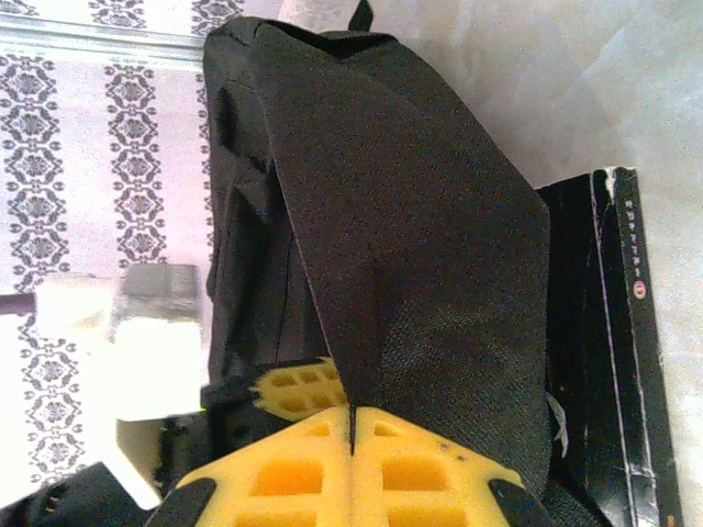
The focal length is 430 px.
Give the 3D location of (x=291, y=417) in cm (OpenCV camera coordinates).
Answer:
(-2.3, 5.7, 16.4)

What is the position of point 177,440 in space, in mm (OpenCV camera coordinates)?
(-66, 66, 163)

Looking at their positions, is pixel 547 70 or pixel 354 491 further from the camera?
pixel 547 70

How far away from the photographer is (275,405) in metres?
0.171

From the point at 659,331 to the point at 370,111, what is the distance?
0.125 m

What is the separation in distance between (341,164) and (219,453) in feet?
0.359

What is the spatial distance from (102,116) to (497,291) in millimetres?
709

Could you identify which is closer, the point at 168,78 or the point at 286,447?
the point at 286,447

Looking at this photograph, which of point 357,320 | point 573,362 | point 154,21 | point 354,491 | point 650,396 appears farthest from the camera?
point 154,21

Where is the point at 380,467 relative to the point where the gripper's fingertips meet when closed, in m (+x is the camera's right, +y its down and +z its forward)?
(0.004, -0.004, -0.026)

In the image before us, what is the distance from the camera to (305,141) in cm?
14.4

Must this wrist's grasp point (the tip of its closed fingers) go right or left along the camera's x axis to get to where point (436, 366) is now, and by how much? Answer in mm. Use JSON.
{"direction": "right", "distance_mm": 24}

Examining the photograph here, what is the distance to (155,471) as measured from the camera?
0.516ft

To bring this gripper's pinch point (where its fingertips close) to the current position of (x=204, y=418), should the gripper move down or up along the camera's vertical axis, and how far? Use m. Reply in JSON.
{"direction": "down", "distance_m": 0.023}

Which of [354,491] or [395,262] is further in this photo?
[395,262]

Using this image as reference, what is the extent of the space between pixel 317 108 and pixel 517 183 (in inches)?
3.07

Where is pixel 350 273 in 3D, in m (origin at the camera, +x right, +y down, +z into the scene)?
(0.000, 0.002, 0.124)

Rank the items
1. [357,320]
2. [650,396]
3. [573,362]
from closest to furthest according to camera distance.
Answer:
[357,320], [650,396], [573,362]

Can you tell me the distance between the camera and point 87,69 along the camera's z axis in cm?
64.6

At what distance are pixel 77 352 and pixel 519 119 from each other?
680 millimetres

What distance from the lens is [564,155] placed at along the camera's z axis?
0.174 meters

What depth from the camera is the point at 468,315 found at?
5.29 inches

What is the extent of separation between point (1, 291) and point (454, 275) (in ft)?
2.307

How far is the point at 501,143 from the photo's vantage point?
207 mm

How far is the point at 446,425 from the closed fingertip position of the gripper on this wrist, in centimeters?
4.0

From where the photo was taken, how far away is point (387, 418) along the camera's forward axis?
0.084 metres

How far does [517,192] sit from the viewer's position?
0.516ft
